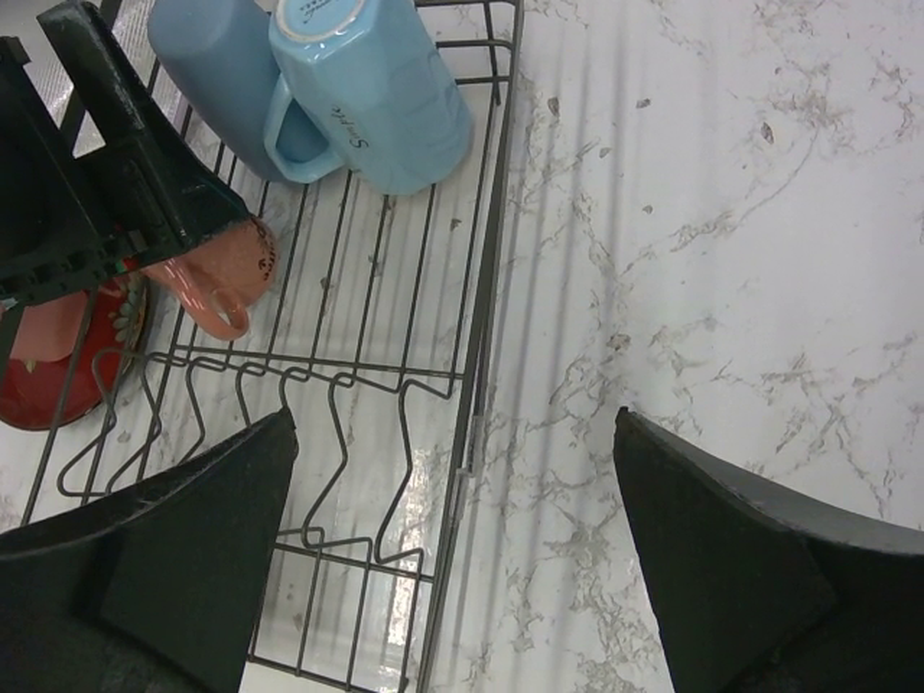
From the camera's perspective, is 'to the right of the light blue mug @ (364, 68)' a wrong description of where the pink mug @ (220, 277) is? -> yes
When shrinking the frame from the right edge only, which survives the crop longest, the light blue mug @ (364, 68) or the pink mug @ (220, 277)? -> the pink mug
Starting a slow upward pan at the bottom of the picture, which would a viewer see before the other: the light blue mug @ (364, 68) or the pink mug @ (220, 277)? -> the pink mug
